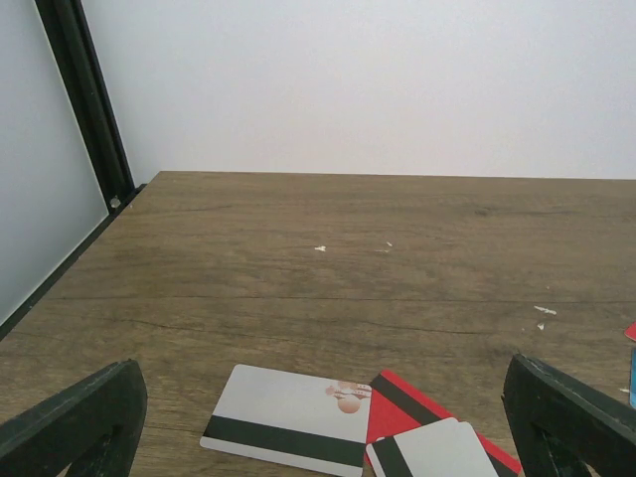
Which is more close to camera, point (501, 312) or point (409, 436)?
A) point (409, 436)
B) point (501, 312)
A
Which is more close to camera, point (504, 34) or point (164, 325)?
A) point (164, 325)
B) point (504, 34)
A
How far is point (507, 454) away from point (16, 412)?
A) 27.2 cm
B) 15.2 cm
A
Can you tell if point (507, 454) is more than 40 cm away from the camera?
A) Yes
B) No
B
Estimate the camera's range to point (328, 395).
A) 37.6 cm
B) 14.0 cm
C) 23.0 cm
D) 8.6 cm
C
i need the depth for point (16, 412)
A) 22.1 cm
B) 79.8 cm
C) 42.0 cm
A
